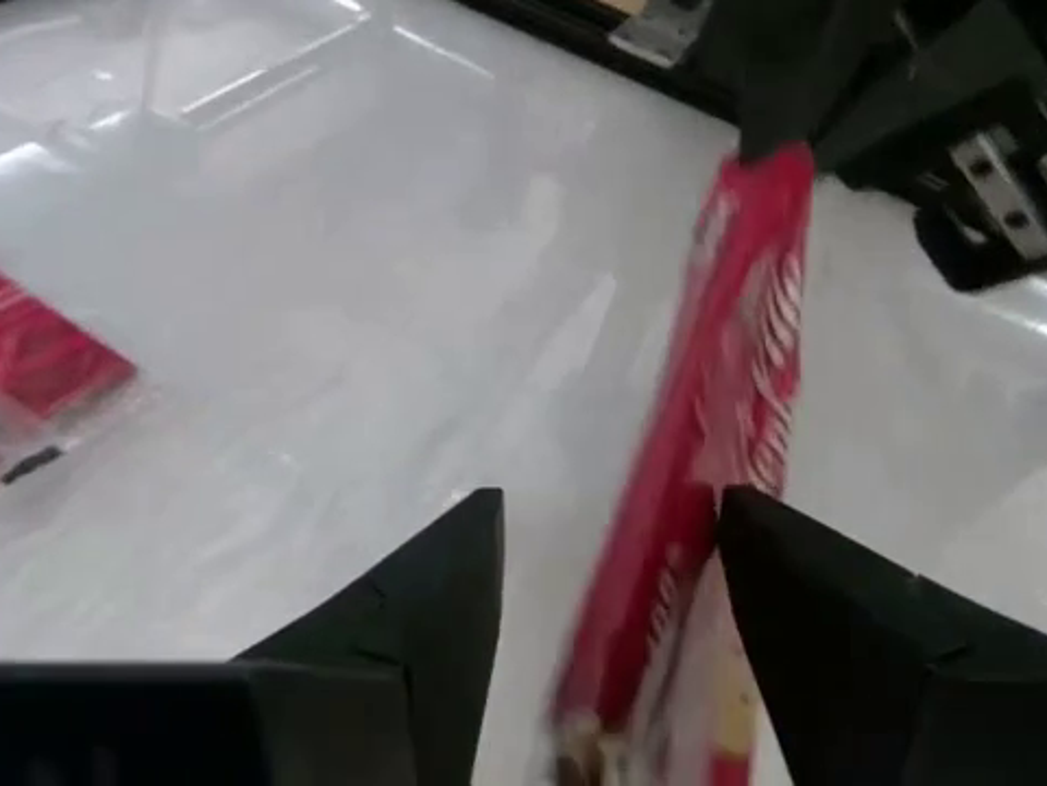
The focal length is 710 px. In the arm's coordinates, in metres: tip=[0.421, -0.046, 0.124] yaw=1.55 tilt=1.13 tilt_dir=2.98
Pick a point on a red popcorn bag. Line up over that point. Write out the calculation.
Red popcorn bag: pixel (692, 677)
Where the gripper would land: (609, 523)
Offset right in the image: about 0.015 m
Offset up in the image: about -0.019 m
Image right, in the arm's axes = (cos(yaw), sin(yaw)) = (cos(1.55), sin(1.55)) = (0.021, 1.000)
Image up, in the arm's axes = (-sin(yaw), cos(yaw)) = (-1.000, 0.021)
Move = offset right * image right + offset up * image up = 0.015 * (0.021, 1.000) + (-0.019) * (-1.000, 0.021) = (0.019, 0.015) m
New position = tip + move = (0.421, -0.046) + (0.019, 0.015) = (0.440, -0.031) m
Distance to move = sqrt(0.019^2 + 0.015^2) = 0.024 m
Lined up before moving (within 0.02 m)? 0.024 >= 0.02, so no
